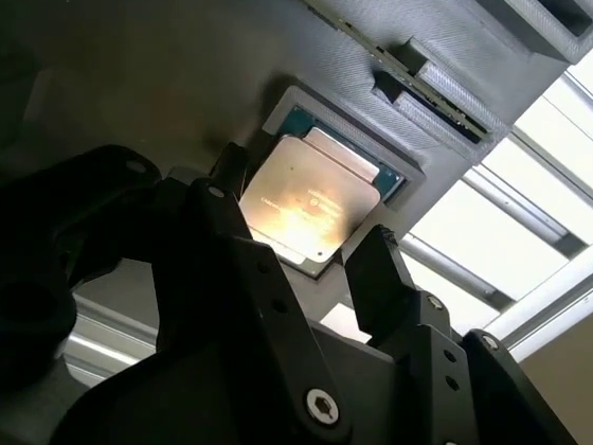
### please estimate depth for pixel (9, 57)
I'd say 0.131m.

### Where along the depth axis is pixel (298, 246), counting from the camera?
Somewhere near 0.156m.

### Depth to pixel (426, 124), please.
About 0.123m from the camera.

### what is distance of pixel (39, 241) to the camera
I'd say 0.070m.

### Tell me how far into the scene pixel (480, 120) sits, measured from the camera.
I'd estimate 0.123m.

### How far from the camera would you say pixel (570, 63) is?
The depth is 0.117m.

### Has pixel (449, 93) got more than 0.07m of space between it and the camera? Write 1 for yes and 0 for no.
1

